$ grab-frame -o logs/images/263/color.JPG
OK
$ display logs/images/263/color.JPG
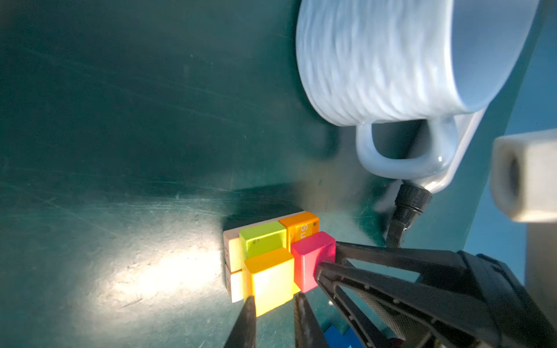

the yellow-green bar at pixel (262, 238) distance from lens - 12.7 cm
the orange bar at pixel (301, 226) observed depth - 14.2 cm
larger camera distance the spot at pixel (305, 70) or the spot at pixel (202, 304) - The spot at pixel (202, 304)
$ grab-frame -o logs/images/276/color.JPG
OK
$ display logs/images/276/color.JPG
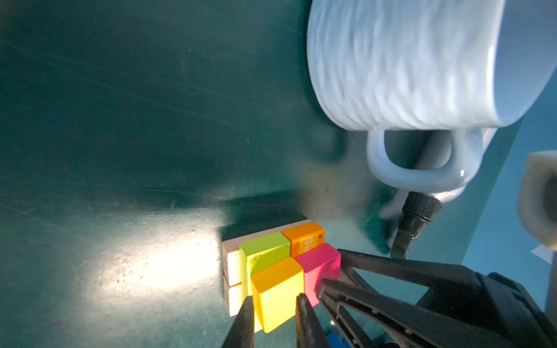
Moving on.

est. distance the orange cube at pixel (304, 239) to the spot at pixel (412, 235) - 13.9 cm
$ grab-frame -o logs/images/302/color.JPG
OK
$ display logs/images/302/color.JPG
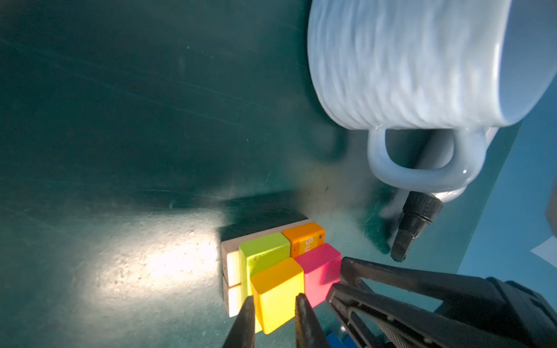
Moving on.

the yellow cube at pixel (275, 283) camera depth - 11.3 cm
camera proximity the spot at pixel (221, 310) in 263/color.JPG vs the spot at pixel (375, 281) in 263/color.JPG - The spot at pixel (375, 281) in 263/color.JPG
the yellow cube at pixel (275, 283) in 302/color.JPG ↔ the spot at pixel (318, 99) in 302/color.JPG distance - 10.8 cm
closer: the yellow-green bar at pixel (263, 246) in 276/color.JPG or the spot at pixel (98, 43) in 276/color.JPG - The spot at pixel (98, 43) in 276/color.JPG
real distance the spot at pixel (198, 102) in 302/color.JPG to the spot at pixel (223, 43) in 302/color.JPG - 3.0 cm
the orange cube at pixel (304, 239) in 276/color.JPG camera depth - 13.3 cm
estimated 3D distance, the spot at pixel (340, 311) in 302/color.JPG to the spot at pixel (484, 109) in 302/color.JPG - 12.6 cm
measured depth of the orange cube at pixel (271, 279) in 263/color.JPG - 12.1 cm
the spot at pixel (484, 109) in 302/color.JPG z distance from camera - 7.4 cm
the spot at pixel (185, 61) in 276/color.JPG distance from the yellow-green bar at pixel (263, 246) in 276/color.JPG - 10.2 cm
